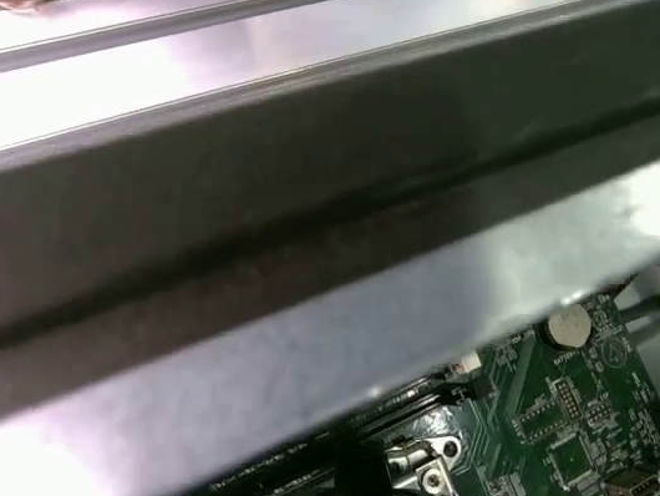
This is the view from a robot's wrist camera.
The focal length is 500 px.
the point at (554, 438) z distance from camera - 7.5 inches.
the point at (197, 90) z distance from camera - 8.3 inches.
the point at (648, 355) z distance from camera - 8.9 inches.
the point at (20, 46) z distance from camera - 7.8 inches.
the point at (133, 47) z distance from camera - 8.3 inches.
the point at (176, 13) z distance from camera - 8.6 inches.
